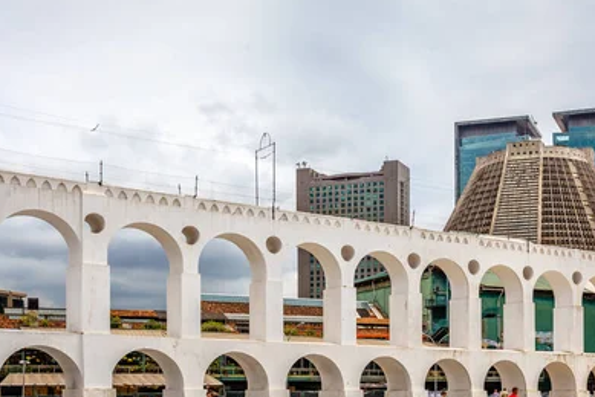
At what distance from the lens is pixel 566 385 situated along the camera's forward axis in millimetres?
55523

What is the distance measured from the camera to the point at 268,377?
43.0 metres

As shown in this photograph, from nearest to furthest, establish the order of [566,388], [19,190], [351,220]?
[19,190] → [351,220] → [566,388]

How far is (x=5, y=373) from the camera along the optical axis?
65498mm

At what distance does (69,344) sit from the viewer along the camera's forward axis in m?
37.8

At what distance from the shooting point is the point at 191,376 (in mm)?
40741

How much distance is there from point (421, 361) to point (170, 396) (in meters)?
12.8

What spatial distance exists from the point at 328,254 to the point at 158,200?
904 cm

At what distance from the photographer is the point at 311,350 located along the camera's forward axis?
1757 inches

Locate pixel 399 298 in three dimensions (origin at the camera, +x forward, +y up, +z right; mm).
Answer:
(49095, -4646, 4751)

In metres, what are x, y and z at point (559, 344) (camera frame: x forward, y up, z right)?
(56.52, -7.83, 14.02)

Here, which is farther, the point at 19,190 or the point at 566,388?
the point at 566,388

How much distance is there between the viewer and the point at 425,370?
159 ft

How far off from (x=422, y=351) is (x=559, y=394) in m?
11.4

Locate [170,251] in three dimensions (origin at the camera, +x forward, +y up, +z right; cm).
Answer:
(4173, -207, -497)

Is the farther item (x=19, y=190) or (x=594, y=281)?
(x=594, y=281)

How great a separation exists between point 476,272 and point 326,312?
9.17 meters

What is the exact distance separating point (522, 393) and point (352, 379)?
1180 cm

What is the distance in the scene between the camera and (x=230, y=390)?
74590 mm

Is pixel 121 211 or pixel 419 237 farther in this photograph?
pixel 419 237

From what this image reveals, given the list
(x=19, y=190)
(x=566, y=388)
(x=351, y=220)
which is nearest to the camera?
(x=19, y=190)

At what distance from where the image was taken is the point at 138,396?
2597 inches

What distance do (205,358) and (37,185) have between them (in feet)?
30.5
